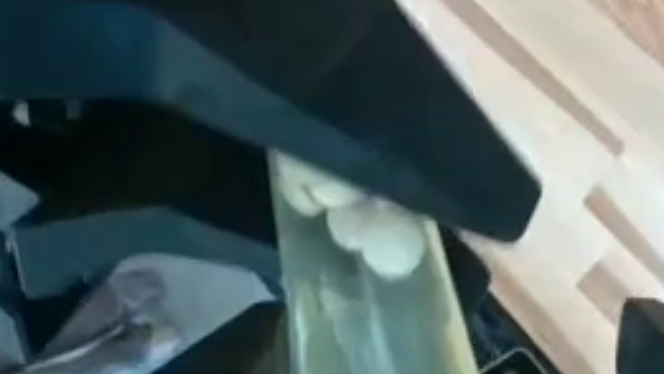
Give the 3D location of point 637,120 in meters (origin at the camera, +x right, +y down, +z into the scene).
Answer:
(0.149, -0.032, 0.394)

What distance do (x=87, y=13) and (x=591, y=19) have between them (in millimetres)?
338

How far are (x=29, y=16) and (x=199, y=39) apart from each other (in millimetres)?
21

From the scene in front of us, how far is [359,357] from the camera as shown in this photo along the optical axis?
108mm

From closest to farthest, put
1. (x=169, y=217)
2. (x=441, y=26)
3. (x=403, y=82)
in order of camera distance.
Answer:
(x=403, y=82), (x=169, y=217), (x=441, y=26)

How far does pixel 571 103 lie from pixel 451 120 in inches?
12.64

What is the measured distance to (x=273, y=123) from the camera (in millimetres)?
114

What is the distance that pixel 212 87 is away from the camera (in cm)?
11.3

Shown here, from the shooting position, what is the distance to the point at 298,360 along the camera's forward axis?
114 mm

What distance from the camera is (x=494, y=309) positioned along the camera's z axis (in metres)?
0.502

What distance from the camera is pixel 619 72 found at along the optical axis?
39.5cm

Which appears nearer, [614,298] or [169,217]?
[169,217]

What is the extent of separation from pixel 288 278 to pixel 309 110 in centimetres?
2.7

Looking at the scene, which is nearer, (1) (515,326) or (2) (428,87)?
(2) (428,87)

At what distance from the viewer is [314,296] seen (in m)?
0.117

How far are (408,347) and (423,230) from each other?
21 millimetres

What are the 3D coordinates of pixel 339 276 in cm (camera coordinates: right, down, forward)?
(0.1, 1.3, 11.7)

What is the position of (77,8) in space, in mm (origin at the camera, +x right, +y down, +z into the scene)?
(-31, -22, 104)

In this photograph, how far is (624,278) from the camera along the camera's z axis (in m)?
0.425

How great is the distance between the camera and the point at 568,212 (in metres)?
0.442

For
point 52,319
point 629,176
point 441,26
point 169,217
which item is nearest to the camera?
point 169,217

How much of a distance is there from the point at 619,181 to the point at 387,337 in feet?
1.096

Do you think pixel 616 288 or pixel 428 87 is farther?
pixel 616 288
